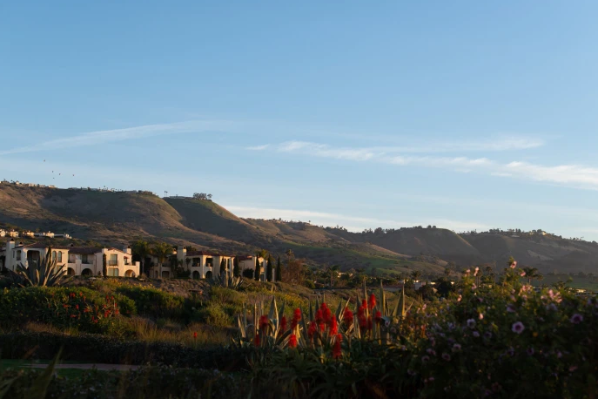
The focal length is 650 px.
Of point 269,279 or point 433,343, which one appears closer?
point 433,343

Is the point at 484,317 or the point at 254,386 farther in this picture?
the point at 254,386

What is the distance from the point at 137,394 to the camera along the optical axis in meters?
6.34

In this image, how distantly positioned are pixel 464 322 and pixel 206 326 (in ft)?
50.7

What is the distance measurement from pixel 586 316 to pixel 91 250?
60.5m

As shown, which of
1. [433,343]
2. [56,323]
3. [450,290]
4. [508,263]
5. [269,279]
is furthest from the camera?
[269,279]

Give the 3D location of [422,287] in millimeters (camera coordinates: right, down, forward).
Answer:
(6690, 4740, 35188)

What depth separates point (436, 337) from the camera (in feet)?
19.1

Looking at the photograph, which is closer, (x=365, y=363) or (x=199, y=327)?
(x=365, y=363)

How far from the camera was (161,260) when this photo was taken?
65.0 metres

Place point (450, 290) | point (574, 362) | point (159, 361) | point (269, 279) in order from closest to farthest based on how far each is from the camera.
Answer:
point (574, 362)
point (450, 290)
point (159, 361)
point (269, 279)

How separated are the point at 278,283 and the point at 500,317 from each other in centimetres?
4557

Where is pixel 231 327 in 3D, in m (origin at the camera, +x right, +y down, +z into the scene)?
(-2.16, 4.11, 20.89)

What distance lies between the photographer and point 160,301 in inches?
1009

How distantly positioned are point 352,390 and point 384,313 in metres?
1.96

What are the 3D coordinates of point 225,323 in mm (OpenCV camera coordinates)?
(-2558, 4289, 22403)

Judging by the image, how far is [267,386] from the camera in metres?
7.16

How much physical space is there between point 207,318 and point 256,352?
13473 millimetres

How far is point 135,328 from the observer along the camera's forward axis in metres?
19.3

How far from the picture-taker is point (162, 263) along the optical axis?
66.1 m

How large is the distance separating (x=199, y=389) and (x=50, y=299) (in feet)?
49.7

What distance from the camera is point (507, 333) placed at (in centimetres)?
523

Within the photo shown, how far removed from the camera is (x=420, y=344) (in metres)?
6.27
